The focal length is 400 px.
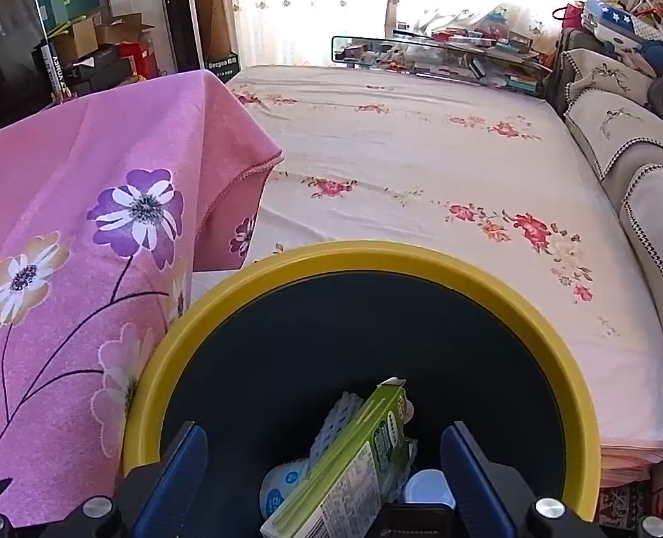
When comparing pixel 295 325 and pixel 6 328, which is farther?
pixel 295 325

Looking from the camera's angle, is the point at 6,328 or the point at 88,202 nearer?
the point at 6,328

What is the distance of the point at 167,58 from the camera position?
201.1 cm

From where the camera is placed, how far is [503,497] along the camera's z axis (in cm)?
7.1

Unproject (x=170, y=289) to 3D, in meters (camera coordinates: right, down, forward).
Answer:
(-0.094, 0.010, 0.217)

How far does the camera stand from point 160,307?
0.662 ft

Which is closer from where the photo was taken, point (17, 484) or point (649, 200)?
point (17, 484)

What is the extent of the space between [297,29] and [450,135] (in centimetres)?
156.6

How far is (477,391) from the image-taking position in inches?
9.48

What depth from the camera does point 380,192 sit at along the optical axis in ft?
3.687

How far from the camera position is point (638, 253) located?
910 millimetres

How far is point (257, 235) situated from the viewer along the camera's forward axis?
98.2 centimetres

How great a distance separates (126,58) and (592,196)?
2.300 metres

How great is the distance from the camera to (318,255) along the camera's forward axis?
23.8 cm

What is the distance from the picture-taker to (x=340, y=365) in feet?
0.963

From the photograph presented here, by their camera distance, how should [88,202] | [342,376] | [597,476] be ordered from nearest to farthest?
[597,476]
[88,202]
[342,376]

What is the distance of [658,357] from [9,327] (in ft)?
3.683

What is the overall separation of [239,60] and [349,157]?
1.811 m

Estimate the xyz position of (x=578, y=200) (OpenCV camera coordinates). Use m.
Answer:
(0.840, -0.264, 1.153)

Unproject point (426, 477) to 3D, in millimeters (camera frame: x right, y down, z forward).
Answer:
(82, 173, 291)

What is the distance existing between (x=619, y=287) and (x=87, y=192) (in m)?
1.143

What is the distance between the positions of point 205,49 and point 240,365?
8.531 ft

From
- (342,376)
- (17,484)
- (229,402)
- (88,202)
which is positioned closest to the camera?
(17,484)
